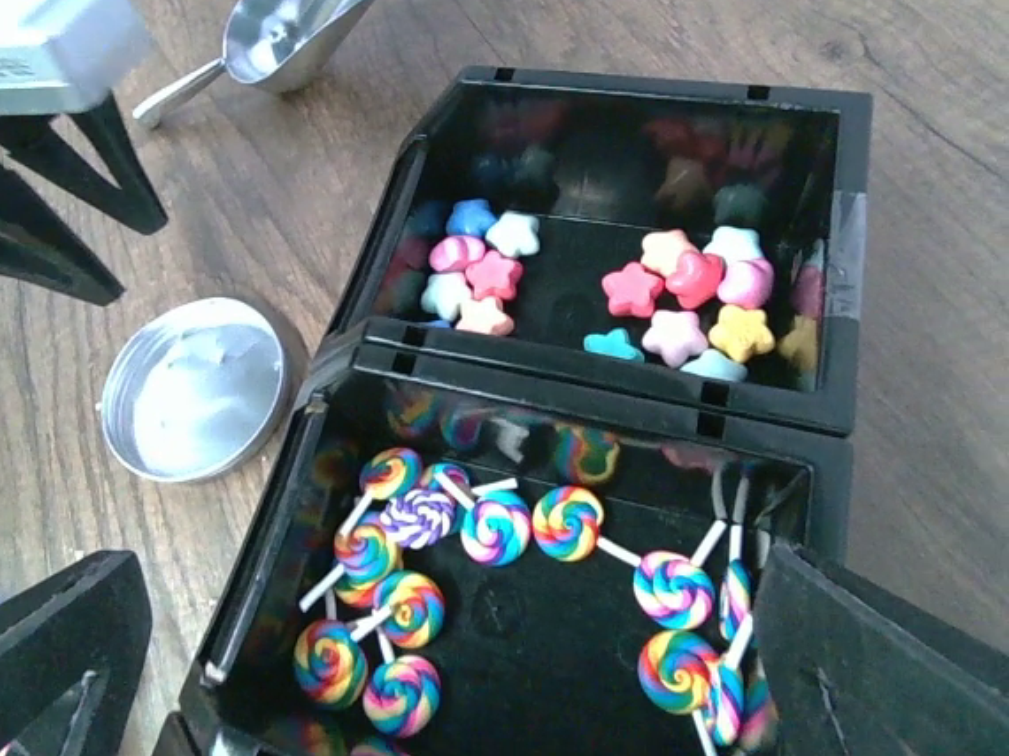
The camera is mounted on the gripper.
To spot the silver metal lid near the beginning of an edge-to-edge sweep of the photo, should the sweep begin at the left or right edge?
Answer:
left
Starting from the centre of the picture, which direction leads toward the silver metal lid, right or left?
Answer:
left
